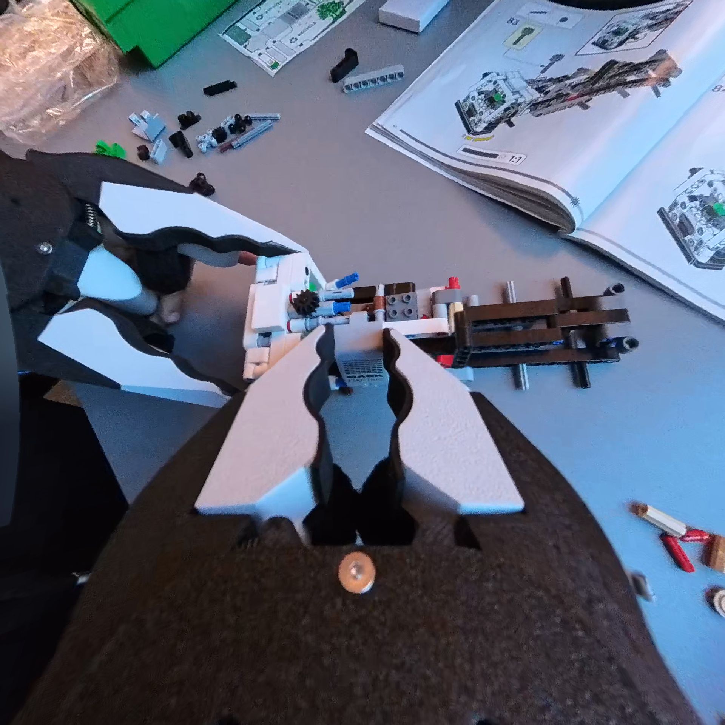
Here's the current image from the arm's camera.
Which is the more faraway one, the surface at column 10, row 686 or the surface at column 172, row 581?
The surface at column 10, row 686.
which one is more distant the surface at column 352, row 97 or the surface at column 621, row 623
The surface at column 352, row 97.
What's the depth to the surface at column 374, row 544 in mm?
Approximately 178mm.
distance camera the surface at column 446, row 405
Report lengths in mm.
Approximately 89mm.
